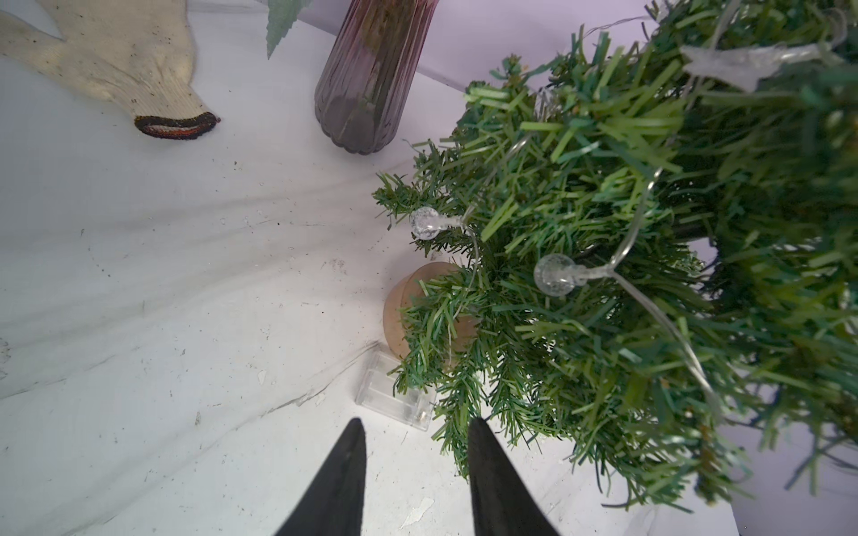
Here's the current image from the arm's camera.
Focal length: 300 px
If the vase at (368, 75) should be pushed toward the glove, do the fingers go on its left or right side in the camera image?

Right.

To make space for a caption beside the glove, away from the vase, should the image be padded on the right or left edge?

Left.

